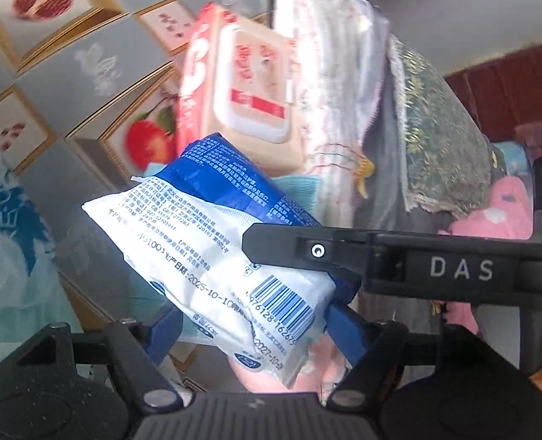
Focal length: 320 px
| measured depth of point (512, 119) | 1842 millimeters |
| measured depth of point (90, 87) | 218 millimeters |
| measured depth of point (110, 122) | 228 millimeters |
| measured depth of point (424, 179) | 454 millimeters |
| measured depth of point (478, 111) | 2068 millimeters |
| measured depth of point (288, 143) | 281 millimeters |
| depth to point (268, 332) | 125 millimeters |
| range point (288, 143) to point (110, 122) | 155 millimeters |
